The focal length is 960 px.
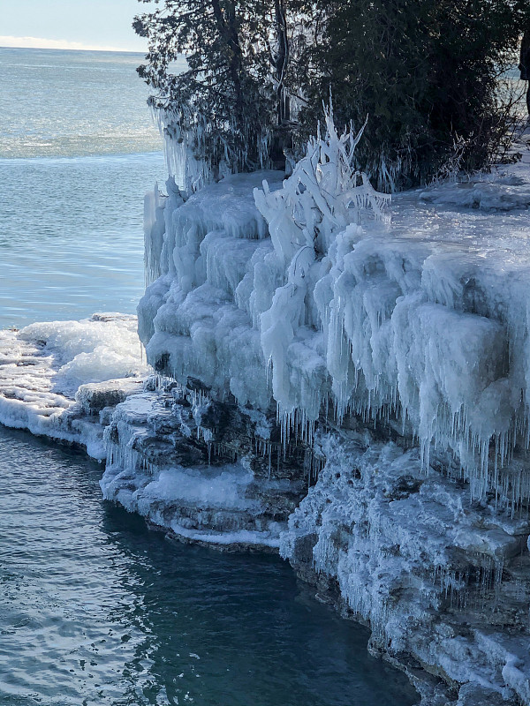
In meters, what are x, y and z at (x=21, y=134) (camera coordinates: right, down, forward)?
(-16.34, -14.68, 64.31)

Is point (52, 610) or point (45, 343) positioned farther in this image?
point (45, 343)

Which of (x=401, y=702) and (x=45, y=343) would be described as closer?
(x=401, y=702)

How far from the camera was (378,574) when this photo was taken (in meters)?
12.5

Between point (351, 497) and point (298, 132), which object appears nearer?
point (351, 497)

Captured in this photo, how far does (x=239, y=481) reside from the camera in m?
16.5

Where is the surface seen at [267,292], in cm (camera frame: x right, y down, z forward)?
(3, -88, 1400)

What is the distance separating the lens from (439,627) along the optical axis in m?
11.9

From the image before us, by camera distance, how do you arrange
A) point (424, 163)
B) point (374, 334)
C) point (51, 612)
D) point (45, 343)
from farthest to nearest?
point (45, 343)
point (424, 163)
point (51, 612)
point (374, 334)

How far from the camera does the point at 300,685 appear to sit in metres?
12.3

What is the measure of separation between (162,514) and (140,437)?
1.90 metres

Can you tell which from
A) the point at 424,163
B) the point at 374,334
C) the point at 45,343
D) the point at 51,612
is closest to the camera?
the point at 374,334

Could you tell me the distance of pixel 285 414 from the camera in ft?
47.8

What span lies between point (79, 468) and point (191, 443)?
3366mm

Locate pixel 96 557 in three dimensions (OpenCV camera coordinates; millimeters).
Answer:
(-2748, 3339, 15641)

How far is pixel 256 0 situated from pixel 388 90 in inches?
182

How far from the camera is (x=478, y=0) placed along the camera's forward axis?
1702 centimetres

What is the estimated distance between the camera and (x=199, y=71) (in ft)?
68.3

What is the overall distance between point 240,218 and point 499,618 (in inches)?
303

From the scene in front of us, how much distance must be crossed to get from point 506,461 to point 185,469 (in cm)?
736

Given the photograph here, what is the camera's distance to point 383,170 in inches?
701

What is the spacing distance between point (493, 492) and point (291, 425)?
4493 millimetres

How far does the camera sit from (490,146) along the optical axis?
59.0 ft
